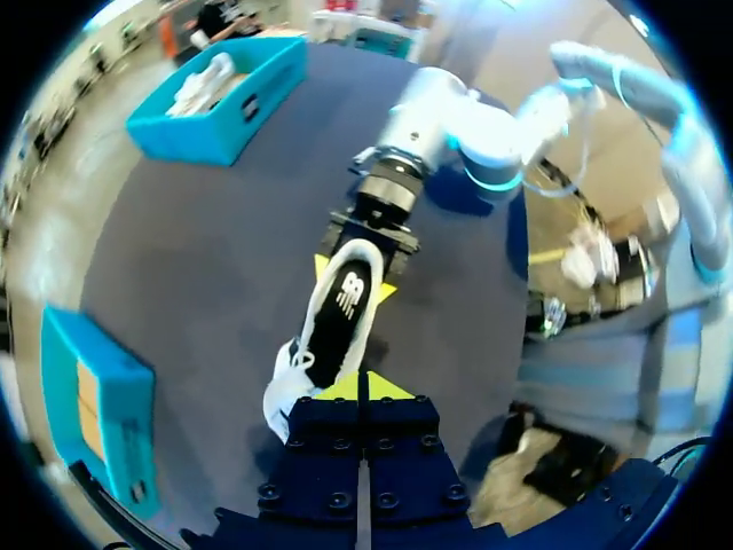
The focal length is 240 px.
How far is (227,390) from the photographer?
0.985 feet

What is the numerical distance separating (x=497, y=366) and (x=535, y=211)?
1.723 m

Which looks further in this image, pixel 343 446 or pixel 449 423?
pixel 449 423

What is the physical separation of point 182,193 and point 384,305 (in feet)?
1.459

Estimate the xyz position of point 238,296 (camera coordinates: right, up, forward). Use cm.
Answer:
(-19.4, -2.4, 33.8)

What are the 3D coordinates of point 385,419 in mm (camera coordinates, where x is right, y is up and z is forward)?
(7, -50, 76)

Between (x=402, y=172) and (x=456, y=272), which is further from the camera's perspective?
(x=456, y=272)

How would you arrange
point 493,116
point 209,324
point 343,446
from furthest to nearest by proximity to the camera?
point 209,324 > point 493,116 > point 343,446

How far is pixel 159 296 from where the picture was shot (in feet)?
1.020

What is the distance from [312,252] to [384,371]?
0.214m

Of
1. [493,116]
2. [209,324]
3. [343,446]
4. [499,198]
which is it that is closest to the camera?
[343,446]

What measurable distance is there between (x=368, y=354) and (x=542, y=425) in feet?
3.966

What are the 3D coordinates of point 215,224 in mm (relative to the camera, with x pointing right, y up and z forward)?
(-258, 98, 356)

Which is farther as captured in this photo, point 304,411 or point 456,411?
point 456,411

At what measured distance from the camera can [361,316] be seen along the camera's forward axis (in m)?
0.306

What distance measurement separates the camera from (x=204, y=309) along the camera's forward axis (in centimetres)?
32.3

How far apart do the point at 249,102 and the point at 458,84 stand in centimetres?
37.2

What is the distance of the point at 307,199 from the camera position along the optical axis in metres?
0.391

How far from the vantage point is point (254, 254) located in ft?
1.169

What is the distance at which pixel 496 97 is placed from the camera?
1.339 metres

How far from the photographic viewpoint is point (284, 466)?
54mm

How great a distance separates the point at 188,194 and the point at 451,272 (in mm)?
520

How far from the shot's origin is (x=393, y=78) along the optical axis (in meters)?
0.529
